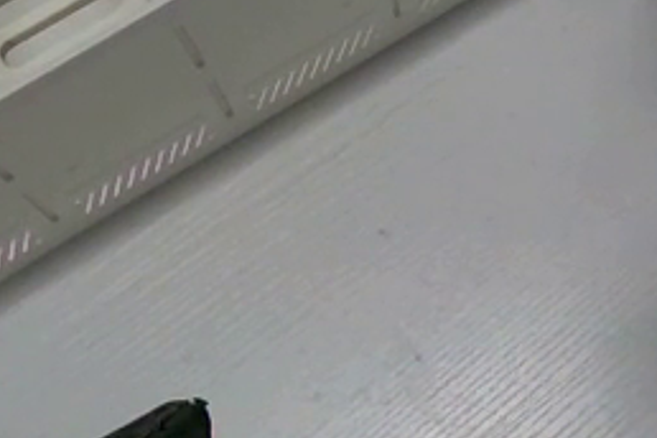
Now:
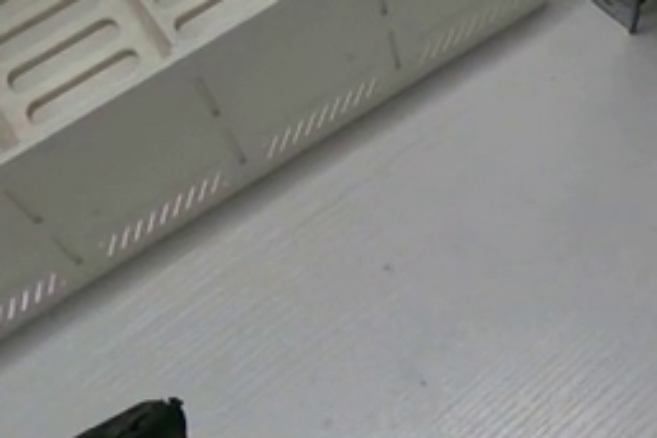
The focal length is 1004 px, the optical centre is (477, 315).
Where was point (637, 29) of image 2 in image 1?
out of view
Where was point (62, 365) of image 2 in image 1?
[38, 328]
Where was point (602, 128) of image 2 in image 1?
[614, 86]
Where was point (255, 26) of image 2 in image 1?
out of view
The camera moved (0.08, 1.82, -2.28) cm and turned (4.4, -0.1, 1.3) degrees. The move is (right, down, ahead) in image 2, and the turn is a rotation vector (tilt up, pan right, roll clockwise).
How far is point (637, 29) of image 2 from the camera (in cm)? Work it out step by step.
Match in image 1: out of view, so can't triangulate
Depth by eye ≈ 46.2 cm
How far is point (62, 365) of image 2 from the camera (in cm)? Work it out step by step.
Match in image 1: (38, 328)
Lens distortion: small
Without the rotation = (38, 328) rotated by (-4.4, 0.1, -1.3) degrees = (39, 415)
Parallax in y = 415 − 365 = 50 px
Pixels from centre = 415 − 315 = 100 px
Depth = (focal length × move down − pixels from centre × move ahead) ÷ parallax = (1004 × 1.82 − 100 × (-2.28)) ÷ 50 = (1827.28 − (-228)) ÷ 50 = 2055.28 ÷ 50 = 41.1 cm
